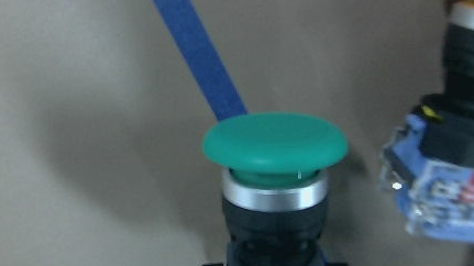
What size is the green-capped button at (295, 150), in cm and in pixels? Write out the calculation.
True size ≈ 4.0 cm
Opposite edges: (204, 150), (346, 150)
Size in the image = 346 - 204 = 142 px
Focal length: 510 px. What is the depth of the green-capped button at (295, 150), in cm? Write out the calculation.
Depth = focal length * true size / size in the image = 510 * 4.0 / 142 = 14.4 cm
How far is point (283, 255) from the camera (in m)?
0.138
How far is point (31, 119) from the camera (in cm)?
18.9
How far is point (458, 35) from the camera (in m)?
0.158
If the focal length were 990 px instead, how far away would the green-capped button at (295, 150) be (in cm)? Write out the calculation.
Depth = focal length * true size / size in the image = 990 * 4.0 / 142 = 27.9 cm
